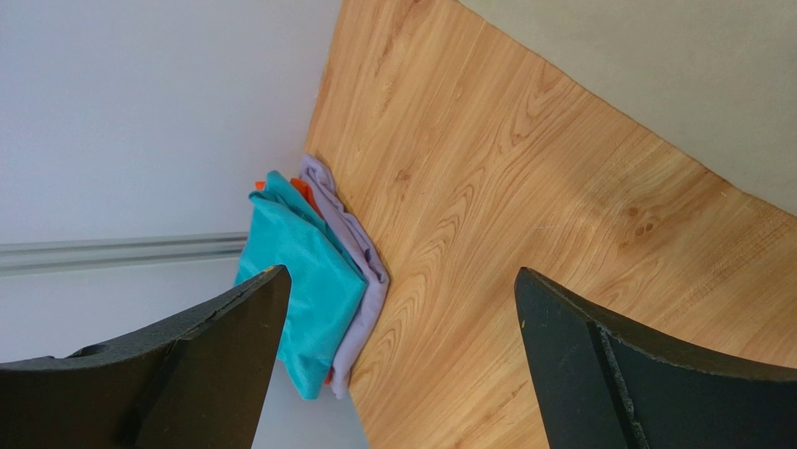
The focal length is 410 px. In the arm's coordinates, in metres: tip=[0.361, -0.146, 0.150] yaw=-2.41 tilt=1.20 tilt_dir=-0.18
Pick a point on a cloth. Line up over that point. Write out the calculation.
Cloth: at (316, 175)
Spot straight below the gripper: (613, 258)
Gap right in the picture ≈ -0.384 m
Gap up in the picture ≈ 0.071 m
Picture right, in the arm's axes = (cos(yaw), sin(yaw)) = (cos(-2.41), sin(-2.41)) = (-0.744, -0.668)
Picture up, in the arm's axes = (-sin(yaw), cos(yaw)) = (0.668, -0.744)
Move = gap right × picture right + gap up × picture up = -0.384 × (-0.744, -0.668) + 0.071 × (0.668, -0.744) = (0.333, 0.204) m
New position = tip + move = (0.361, -0.146) + (0.333, 0.204) = (0.694, 0.058) m
Length of the move = √(0.333² + 0.204²) = 0.391 m
Already lined up (within 0.02 m)? 0.391 ≥ 0.02, so no
